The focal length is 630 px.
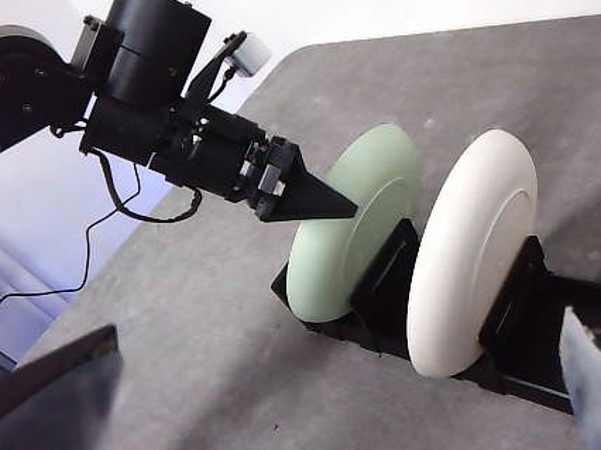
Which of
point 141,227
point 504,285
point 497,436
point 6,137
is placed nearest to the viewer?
point 6,137

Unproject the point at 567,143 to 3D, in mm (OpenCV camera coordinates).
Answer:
(288, -88, 668)

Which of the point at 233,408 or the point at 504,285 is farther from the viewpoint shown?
the point at 233,408

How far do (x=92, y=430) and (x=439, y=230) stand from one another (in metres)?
0.289

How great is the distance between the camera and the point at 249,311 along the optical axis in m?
0.763

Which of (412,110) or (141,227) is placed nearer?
(412,110)

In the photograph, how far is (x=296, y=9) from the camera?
3.674ft

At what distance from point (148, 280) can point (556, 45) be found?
634mm

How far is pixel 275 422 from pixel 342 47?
27.54 inches

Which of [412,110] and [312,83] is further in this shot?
[312,83]

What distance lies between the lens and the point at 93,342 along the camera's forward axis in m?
0.118

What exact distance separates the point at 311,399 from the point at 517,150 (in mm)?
326

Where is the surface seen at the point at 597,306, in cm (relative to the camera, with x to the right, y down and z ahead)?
(24.6, 6.8, 51.3)

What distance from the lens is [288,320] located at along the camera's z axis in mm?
716

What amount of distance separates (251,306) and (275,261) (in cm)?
6.9

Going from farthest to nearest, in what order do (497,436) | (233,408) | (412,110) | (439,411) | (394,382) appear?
(412,110), (233,408), (394,382), (439,411), (497,436)

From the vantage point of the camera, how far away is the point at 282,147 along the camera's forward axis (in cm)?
44.8

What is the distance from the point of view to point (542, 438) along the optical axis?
475 mm

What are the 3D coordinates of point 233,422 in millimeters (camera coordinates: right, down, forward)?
(-67, 201, 656)

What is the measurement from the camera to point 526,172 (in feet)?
1.409

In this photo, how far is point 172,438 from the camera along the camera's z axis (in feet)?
2.256

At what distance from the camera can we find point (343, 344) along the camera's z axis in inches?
25.47

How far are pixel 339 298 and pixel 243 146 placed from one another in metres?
0.162
